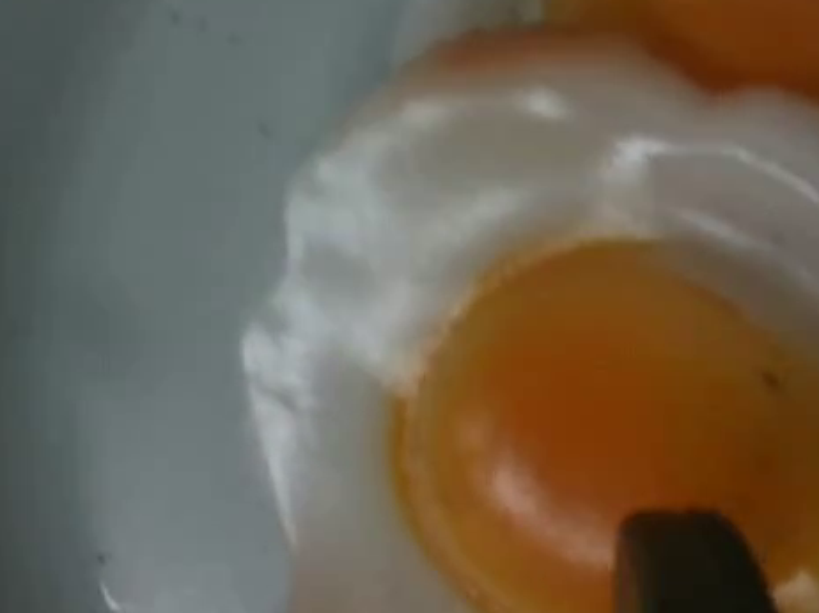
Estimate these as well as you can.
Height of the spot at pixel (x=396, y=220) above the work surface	2.0 centimeters
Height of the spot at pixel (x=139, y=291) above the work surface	0.0 centimeters
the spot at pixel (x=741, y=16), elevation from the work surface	1.6 centimeters
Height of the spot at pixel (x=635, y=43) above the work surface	1.7 centimeters
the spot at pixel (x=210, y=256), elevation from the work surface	0.0 centimeters
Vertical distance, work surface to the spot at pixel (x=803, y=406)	2.2 centimeters
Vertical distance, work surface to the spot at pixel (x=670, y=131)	2.0 centimeters
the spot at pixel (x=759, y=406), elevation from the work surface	2.3 centimeters
